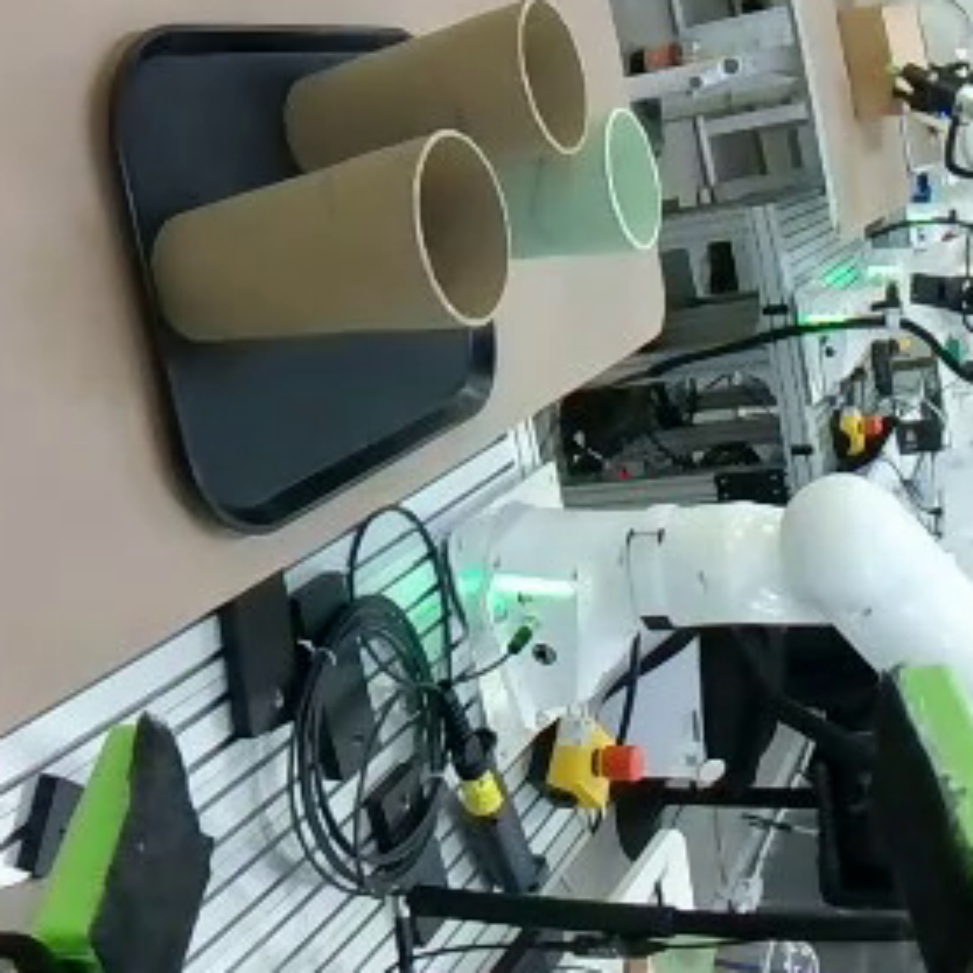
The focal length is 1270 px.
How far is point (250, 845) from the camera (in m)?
0.834
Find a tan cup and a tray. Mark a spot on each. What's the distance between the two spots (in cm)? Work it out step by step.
Tan cup: at (386, 243), depth ~ 52.5 cm
Tray: at (285, 421), depth ~ 69.0 cm
Difference across the image ~ 10.5 cm
Depth difference = 69.0 - 52.5 = 16.5 cm
Distance = sqrt(difference across the image**2 + depth difference**2) = sqrt(10.5**2 + 16.5**2) = 19.6 cm
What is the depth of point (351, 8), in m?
0.801
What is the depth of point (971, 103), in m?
2.438
